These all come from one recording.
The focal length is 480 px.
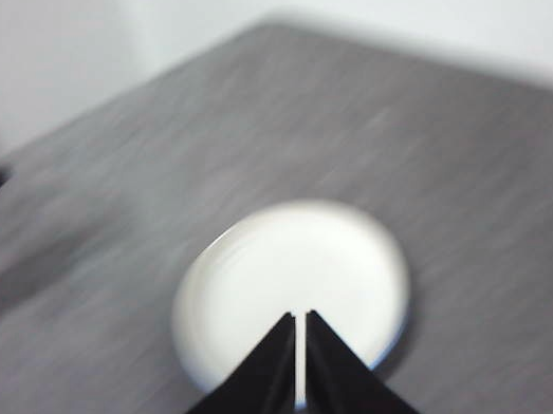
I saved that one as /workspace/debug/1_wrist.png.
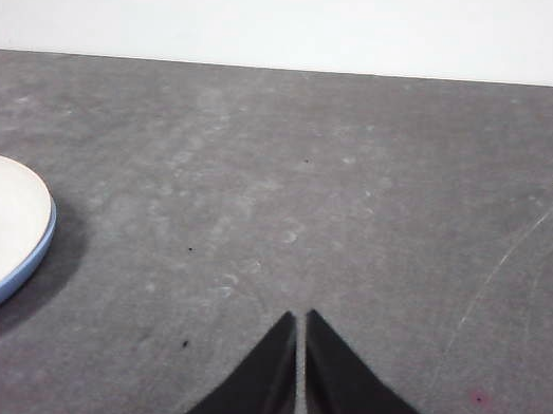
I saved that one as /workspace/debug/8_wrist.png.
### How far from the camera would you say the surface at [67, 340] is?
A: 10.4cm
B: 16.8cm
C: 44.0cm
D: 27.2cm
D: 27.2cm

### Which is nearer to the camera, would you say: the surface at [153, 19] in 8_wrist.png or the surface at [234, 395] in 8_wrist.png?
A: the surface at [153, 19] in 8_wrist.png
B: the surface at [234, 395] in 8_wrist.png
B: the surface at [234, 395] in 8_wrist.png

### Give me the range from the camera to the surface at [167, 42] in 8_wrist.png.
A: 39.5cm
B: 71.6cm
B: 71.6cm

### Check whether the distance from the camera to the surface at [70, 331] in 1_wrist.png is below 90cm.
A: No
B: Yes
B: Yes

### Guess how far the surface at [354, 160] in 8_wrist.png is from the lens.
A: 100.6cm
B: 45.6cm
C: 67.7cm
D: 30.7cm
B: 45.6cm

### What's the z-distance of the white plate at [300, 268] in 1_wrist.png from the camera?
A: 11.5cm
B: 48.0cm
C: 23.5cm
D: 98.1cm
B: 48.0cm

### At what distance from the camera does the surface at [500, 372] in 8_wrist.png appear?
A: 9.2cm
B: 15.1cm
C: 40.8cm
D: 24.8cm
D: 24.8cm

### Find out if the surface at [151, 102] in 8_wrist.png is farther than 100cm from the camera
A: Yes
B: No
B: No

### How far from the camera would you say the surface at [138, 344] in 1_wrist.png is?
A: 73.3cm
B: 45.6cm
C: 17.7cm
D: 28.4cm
B: 45.6cm

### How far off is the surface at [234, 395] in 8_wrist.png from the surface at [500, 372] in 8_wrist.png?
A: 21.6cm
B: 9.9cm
A: 21.6cm

